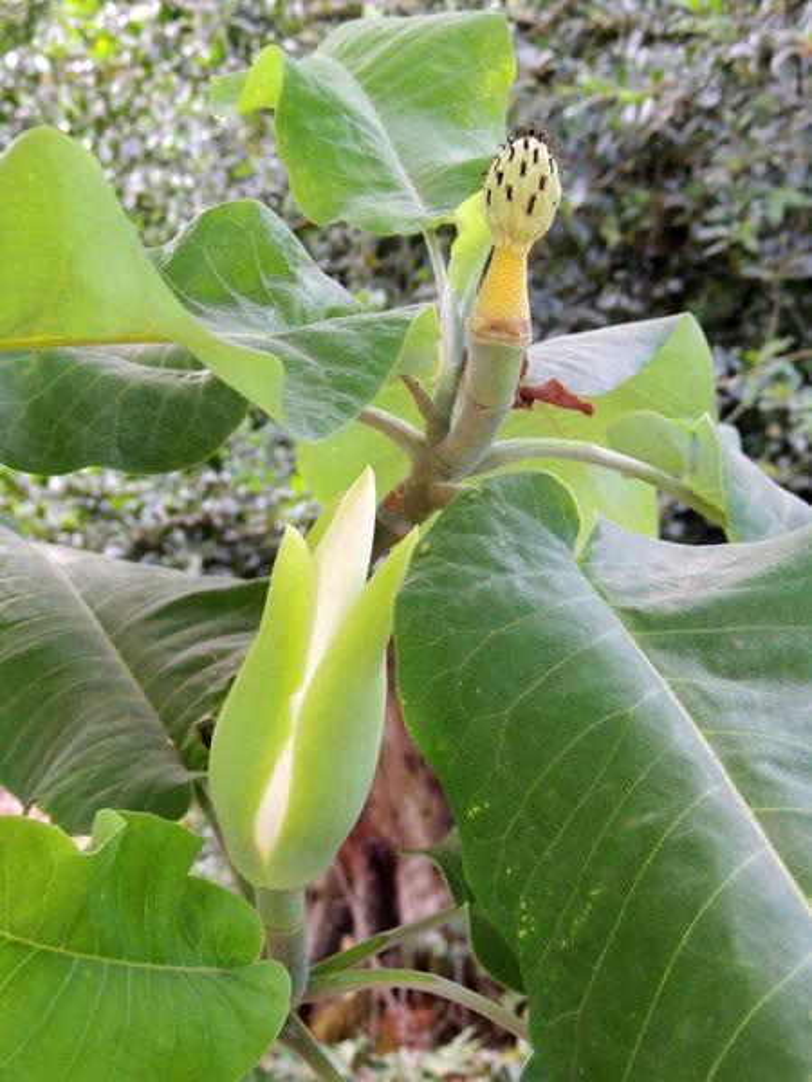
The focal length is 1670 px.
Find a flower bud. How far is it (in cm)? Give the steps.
Location: (307, 700)
Opposite edges: (264, 884), (369, 469)
Size in pixels = √((369 − 264)² + (884 − 469)²) = 428 px
Physical size ≈ 11.2 cm
Depth = focal length × physical size / size in pixels = 1670 × 11.2 / 428 = 43.7 cm
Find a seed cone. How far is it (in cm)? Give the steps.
Location: (515, 231)
Opposite edges: (497, 338), (533, 128)
Size in pixels = √((533 − 497)² + (338 − 128)²) = 213 px
Physical size ≈ 5.6 cm
Depth = focal length × physical size / size in pixels = 1670 × 5.6 / 213 = 43.9 cm
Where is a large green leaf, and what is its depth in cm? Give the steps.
Location: (385, 114)
Opposite edges: (219, 114), (507, 92)
Size in pixels = √((507 − 219)² + (114 − 92)²) = 289 px
Physical size ≈ 10.4 cm
Depth = focal length × physical size / size in pixels = 1670 × 10.4 / 289 = 60.1 cm
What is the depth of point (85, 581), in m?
0.636
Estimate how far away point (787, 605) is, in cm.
45.5
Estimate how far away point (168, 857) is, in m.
0.426
